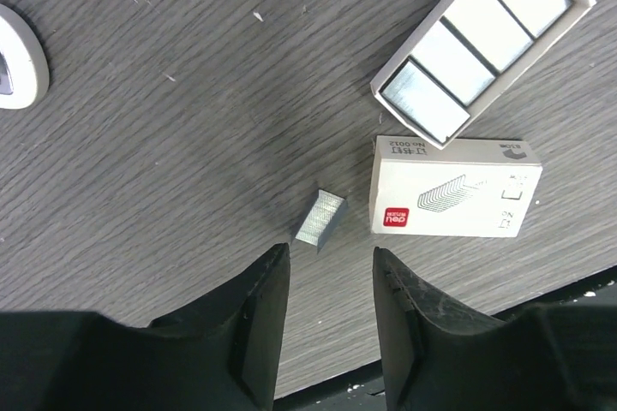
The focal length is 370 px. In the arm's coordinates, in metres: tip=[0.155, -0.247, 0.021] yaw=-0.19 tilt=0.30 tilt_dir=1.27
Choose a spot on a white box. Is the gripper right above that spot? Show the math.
White box: pixel (455, 190)
Where the gripper would land: (327, 238)
Offset right in the image ≈ 0.044 m
Offset up in the image ≈ 0.033 m
Image right, in the arm's axes = (cos(yaw), sin(yaw)) = (cos(-0.19), sin(-0.19)) = (0.982, -0.189)
Image up, in the arm's axes = (-sin(yaw), cos(yaw)) = (0.189, 0.982)
Move = offset right × image right + offset up × image up = 0.044 × (0.982, -0.189) + 0.033 × (0.189, 0.982) = (0.049, 0.024) m
Target = tip + move = (0.155, -0.247) + (0.049, 0.024) = (0.204, -0.223) m
Length of the move = √(0.049² + 0.024²) = 0.055 m
Lined up (within 0.02 m)? 0.055 ≥ 0.02, so no
